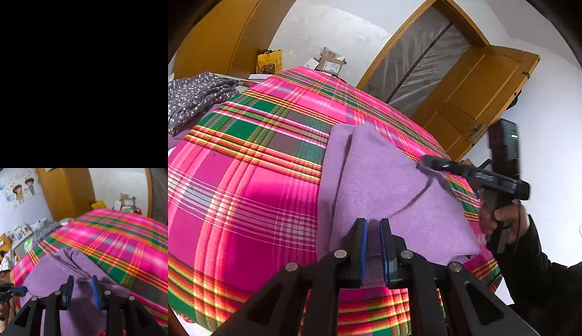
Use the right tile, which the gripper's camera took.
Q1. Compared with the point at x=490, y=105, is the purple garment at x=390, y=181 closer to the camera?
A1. Yes

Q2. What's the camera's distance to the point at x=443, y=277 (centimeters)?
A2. Around 6.3 centimeters

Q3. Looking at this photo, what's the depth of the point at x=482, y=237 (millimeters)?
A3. Around 314 millimeters

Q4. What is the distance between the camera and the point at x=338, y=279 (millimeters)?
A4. Around 63 millimeters

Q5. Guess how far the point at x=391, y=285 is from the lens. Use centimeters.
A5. Around 6.4 centimeters

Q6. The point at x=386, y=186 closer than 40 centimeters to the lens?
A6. Yes

